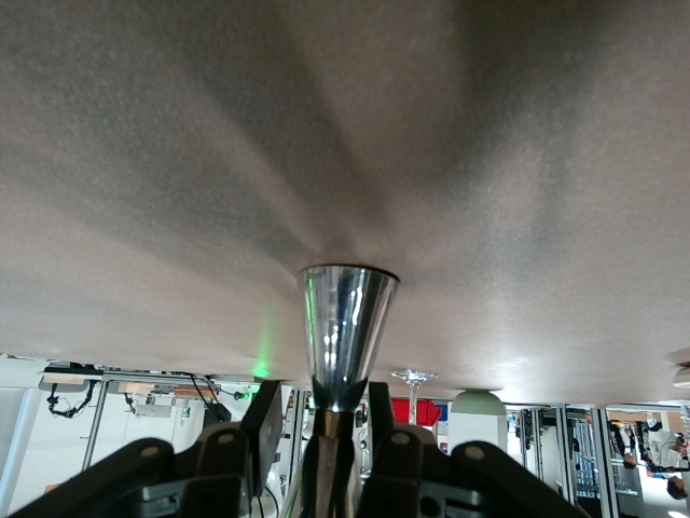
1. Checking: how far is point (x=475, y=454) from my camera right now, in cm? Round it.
11 cm
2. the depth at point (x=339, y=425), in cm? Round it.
16 cm
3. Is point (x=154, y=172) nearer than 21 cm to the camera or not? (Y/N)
Y
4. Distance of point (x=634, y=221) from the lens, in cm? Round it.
10 cm
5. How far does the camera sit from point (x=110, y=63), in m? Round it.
0.06 m
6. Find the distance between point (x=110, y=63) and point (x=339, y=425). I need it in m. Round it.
0.14 m
